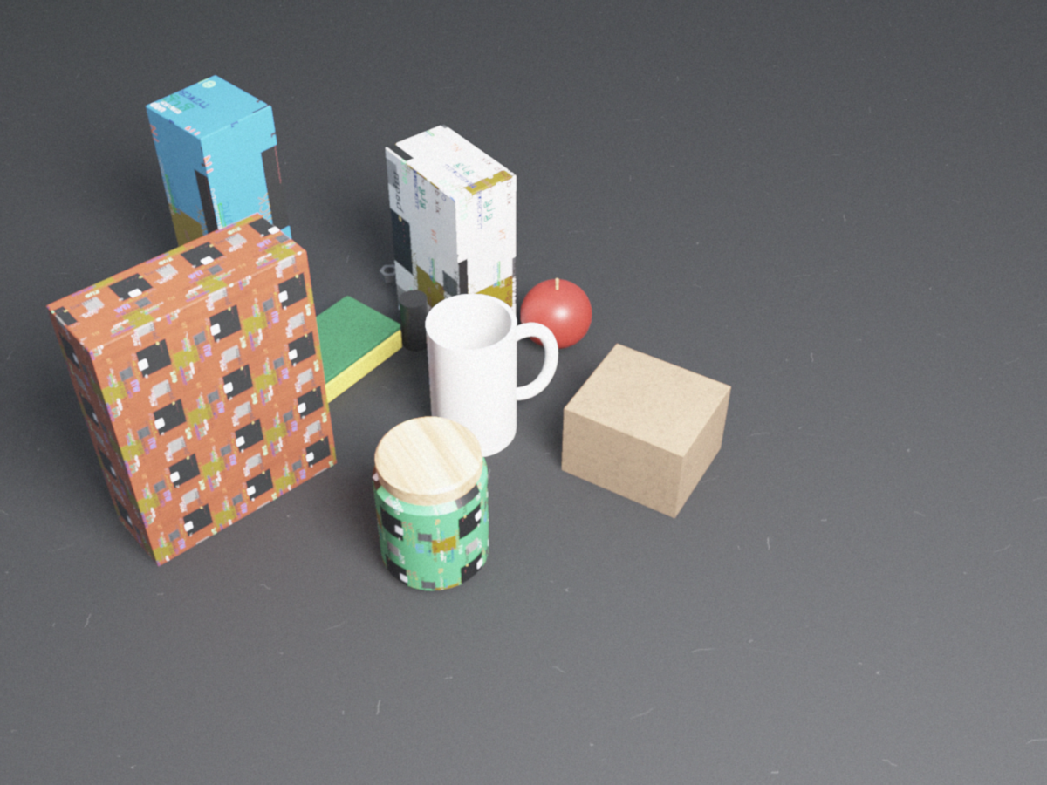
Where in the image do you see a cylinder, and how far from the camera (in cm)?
[414,319], 103.9 cm

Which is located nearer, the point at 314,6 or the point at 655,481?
the point at 655,481

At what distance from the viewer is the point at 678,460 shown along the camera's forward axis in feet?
2.898

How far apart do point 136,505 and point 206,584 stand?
79 mm

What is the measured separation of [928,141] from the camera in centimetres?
132.1

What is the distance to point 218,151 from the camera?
96.5 cm

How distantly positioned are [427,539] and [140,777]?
0.236 metres

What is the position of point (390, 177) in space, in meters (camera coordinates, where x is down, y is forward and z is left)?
(-0.179, 1.005, 0.111)

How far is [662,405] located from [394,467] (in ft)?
0.724

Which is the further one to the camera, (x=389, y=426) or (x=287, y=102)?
(x=287, y=102)

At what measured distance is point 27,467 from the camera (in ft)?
3.149

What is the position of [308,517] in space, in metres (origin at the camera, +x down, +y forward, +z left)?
(0.096, 0.924, 0.164)

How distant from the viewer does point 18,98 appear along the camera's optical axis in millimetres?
1375

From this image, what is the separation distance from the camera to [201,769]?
770 mm

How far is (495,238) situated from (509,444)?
16.8cm

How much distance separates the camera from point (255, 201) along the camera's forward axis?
102.0 centimetres

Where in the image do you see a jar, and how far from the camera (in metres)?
[431, 503], 0.808 metres

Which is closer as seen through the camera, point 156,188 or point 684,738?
point 684,738

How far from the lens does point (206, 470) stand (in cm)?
86.9
